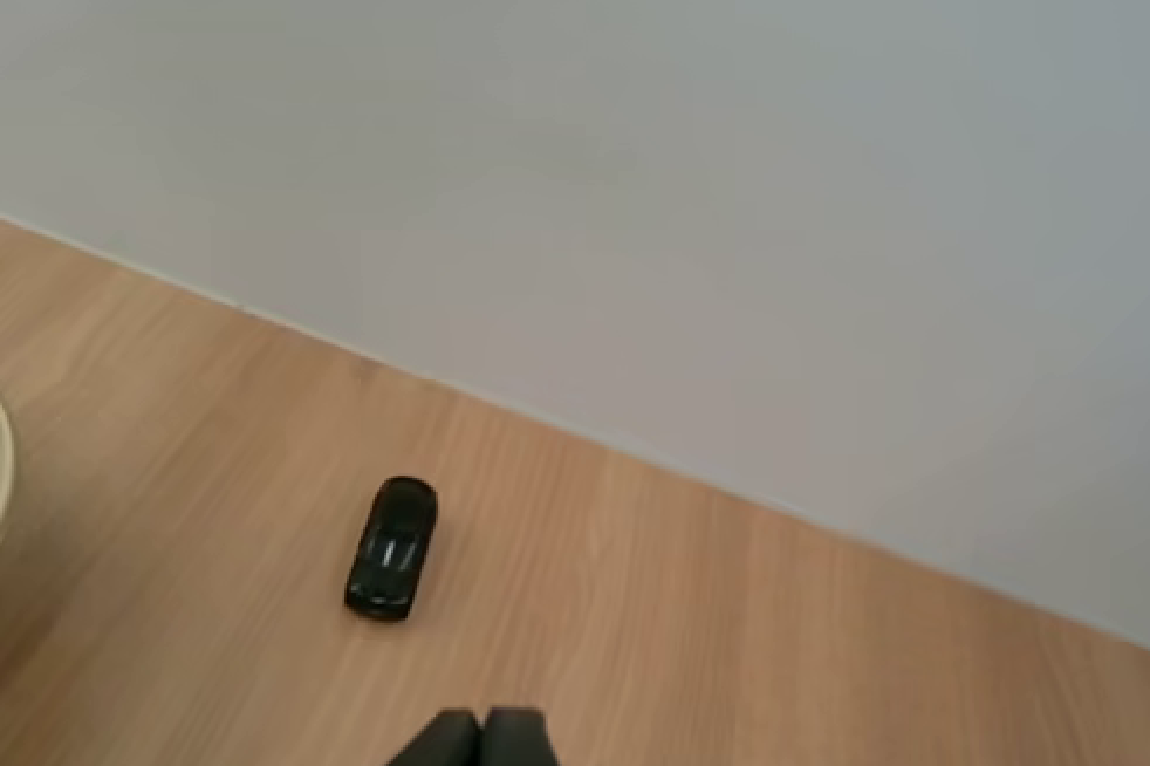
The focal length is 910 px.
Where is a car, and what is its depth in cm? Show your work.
Location: (406, 504)
Endpoints: (360, 537), (425, 557)
Apparent size = sqrt((425 - 360)^2 + (557 - 537)^2) = 68 px
Actual size ≈ 2.8 cm
Distance from the camera = focal length * actual size / apparent size = 910 * 2.8 / 68 = 37.5 cm
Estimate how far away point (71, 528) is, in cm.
35.1
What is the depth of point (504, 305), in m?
0.434
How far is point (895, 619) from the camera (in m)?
0.462
